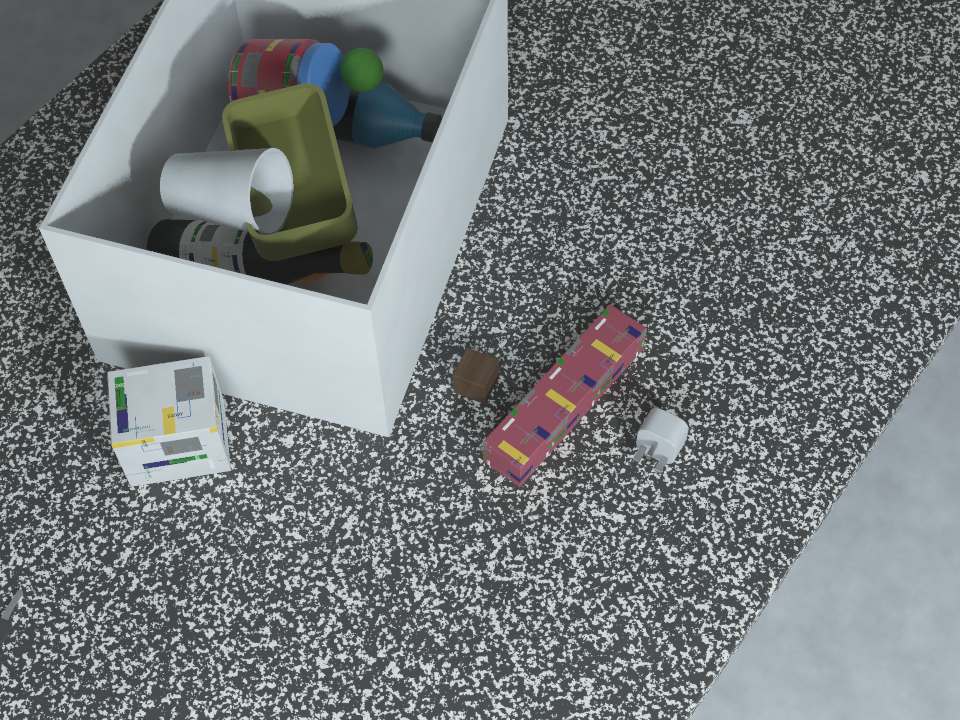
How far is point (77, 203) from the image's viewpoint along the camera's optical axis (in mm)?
1384

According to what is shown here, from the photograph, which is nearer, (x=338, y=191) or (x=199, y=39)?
(x=338, y=191)

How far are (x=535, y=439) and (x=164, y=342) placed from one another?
1.165 ft

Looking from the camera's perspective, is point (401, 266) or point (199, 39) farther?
point (199, 39)

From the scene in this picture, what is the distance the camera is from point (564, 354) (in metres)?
1.47

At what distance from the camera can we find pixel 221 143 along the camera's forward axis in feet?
5.43

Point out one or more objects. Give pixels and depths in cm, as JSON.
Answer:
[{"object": "block", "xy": [476, 376], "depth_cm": 146.7}, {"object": "plug", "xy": [661, 437], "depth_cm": 141.8}]

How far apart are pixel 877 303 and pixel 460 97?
1.529 feet

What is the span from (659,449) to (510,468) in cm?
13.9

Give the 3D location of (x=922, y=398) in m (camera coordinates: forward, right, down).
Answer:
(2.202, 0.625, 0.054)

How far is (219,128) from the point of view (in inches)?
65.62

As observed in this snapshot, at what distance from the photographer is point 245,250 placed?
145.7cm

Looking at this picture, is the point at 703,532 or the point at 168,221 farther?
the point at 168,221

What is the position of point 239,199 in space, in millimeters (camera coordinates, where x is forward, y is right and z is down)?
(1374, -212, -141)

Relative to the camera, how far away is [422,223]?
1392 millimetres

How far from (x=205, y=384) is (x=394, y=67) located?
435mm

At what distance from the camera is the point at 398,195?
5.303ft

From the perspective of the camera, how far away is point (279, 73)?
150.7 centimetres
